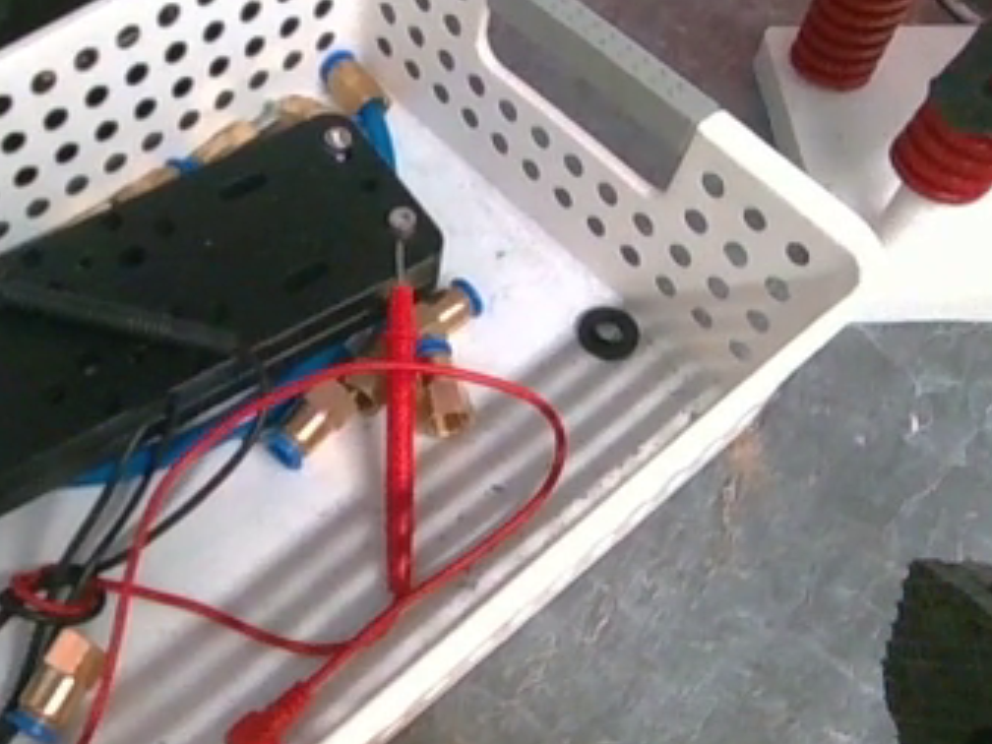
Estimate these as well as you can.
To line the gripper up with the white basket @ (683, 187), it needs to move 3.7 in right.
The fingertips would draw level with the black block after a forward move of 9.0 in.
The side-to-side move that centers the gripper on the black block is 3.1 in left.
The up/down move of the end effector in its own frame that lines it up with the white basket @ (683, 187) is 1.9 in down.
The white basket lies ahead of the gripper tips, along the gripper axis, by 9.4 in.
